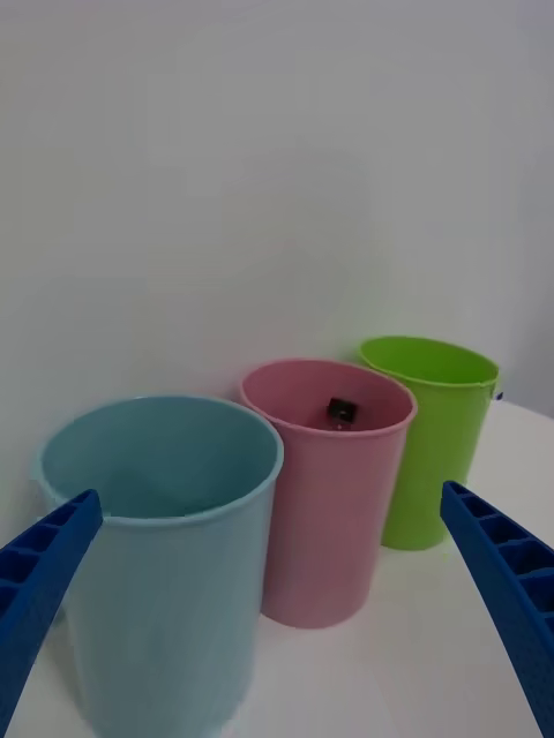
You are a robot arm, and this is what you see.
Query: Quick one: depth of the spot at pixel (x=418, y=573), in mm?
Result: 513 millimetres
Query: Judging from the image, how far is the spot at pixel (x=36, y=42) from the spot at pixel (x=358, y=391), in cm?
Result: 39.1 centimetres
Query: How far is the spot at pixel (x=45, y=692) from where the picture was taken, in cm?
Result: 36.7 centimetres
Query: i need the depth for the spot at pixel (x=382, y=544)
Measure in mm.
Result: 553 millimetres
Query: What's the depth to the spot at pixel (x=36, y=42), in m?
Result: 0.284 metres
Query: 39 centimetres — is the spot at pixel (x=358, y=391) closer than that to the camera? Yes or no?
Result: no
